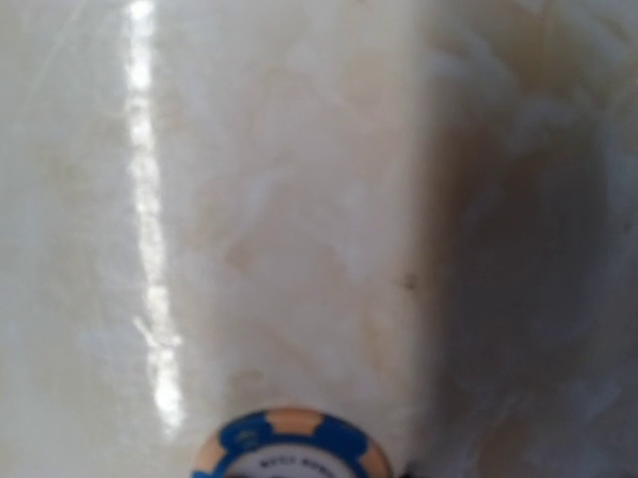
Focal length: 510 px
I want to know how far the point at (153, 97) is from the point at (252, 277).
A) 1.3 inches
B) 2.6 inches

A

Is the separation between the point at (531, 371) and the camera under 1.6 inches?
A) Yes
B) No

B

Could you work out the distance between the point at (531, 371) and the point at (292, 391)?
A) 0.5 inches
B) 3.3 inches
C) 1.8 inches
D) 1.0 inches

C

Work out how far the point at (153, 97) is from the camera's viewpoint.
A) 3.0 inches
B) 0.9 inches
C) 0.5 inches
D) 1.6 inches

A

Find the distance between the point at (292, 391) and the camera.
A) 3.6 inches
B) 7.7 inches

A

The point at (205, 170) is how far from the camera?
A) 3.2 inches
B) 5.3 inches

A

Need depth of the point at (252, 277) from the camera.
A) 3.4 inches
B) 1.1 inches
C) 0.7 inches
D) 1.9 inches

A

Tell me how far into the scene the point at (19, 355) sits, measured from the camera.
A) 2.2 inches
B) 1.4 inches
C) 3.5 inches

C

